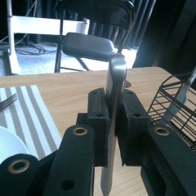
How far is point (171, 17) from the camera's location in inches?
53.41

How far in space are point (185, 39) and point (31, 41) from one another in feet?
5.299

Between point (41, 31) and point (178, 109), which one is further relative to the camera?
point (41, 31)

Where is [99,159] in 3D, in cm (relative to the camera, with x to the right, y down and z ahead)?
(0.1, 2.9, 8.4)

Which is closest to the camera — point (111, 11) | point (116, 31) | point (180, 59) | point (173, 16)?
point (111, 11)

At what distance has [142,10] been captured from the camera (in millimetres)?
2343

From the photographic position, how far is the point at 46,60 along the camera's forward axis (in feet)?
6.092

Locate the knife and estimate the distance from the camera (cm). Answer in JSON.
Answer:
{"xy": [115, 86], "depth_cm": 8.4}

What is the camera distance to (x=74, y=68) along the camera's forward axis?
177.4 centimetres

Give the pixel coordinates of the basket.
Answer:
(191,118)

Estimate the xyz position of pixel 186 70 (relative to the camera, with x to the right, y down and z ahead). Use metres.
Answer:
(0.741, -0.229, 1.497)

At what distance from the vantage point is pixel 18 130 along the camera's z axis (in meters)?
0.314

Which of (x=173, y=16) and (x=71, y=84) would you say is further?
(x=173, y=16)

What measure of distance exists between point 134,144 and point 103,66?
190.7cm

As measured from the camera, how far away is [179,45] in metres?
1.526

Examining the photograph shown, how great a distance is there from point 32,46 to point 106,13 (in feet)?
4.435

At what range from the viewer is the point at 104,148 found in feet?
0.270

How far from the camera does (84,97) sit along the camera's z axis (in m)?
0.439

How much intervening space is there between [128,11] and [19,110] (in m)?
0.855
